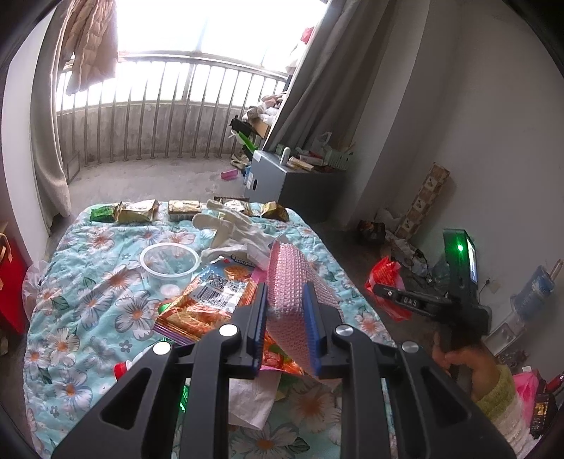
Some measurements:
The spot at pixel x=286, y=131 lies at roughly 129.2 cm from the camera.
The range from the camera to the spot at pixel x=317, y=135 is 139.3 cm.
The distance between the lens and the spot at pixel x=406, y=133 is 129.6 cm.
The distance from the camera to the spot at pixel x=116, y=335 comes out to 19.3 cm.
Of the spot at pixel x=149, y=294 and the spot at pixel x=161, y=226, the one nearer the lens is the spot at pixel x=149, y=294.
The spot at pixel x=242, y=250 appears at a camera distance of 29.3 cm.
